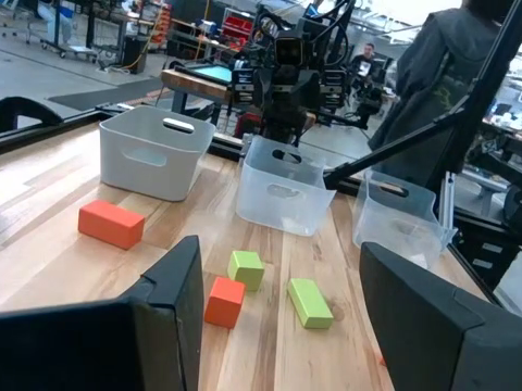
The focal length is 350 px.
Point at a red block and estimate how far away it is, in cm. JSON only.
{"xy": [108, 223], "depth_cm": 37.1}
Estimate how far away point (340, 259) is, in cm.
50.2
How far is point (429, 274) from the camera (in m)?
0.078
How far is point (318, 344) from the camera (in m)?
0.334
